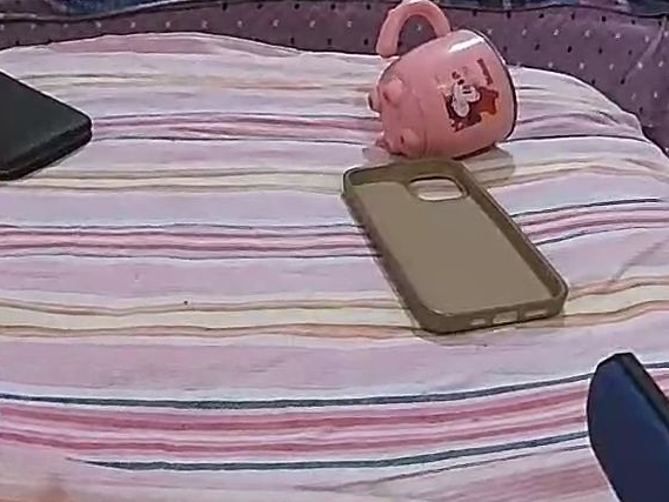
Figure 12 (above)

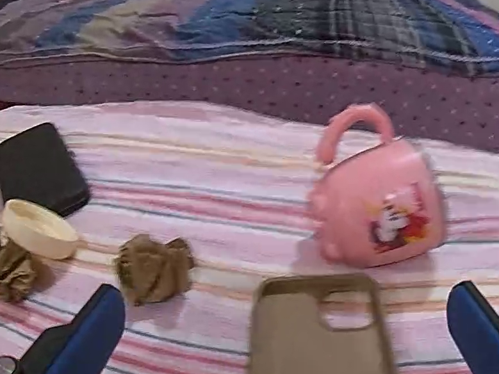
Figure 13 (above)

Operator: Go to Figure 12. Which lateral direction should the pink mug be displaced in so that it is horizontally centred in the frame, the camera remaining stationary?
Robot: left
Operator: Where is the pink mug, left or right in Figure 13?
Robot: right
